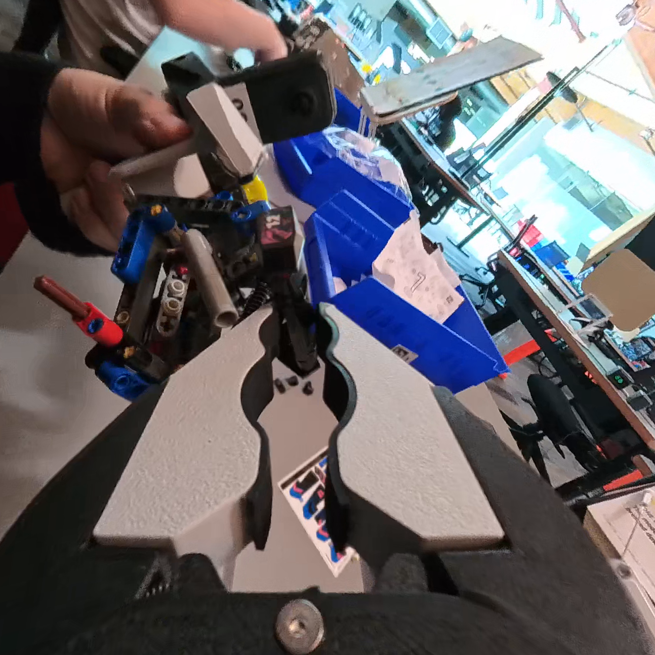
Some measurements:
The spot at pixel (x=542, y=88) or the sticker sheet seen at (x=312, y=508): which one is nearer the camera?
The sticker sheet seen at (x=312, y=508) is nearer the lens.

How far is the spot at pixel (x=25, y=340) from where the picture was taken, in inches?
Estimated at 9.6 inches.

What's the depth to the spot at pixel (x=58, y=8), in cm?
The spot at pixel (x=58, y=8) sits about 85.7 centimetres away.

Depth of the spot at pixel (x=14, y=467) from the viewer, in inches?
The camera is 7.8 inches from the spot at pixel (x=14, y=467).

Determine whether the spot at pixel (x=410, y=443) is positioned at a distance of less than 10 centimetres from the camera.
Yep

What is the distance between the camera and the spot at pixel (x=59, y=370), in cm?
I'd say 24.8 centimetres.

